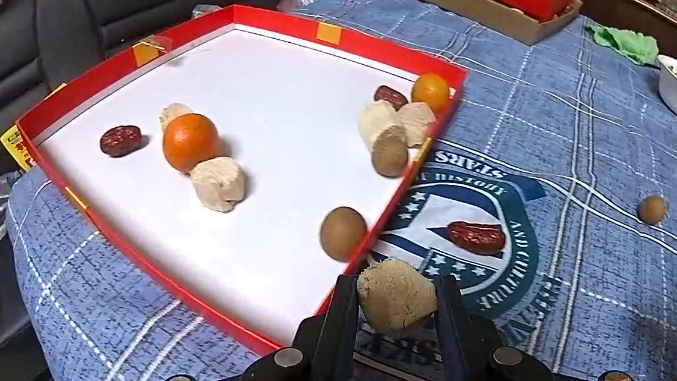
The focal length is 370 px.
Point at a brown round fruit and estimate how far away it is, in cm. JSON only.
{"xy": [343, 233], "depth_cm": 16.7}
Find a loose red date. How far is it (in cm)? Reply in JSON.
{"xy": [476, 236], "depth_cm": 18.8}
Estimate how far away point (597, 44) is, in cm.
51.7
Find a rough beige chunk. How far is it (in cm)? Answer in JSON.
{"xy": [397, 302], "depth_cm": 11.4}
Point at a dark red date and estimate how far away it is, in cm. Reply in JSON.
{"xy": [120, 140], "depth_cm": 18.4}
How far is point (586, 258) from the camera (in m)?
0.200
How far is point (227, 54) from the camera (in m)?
0.304
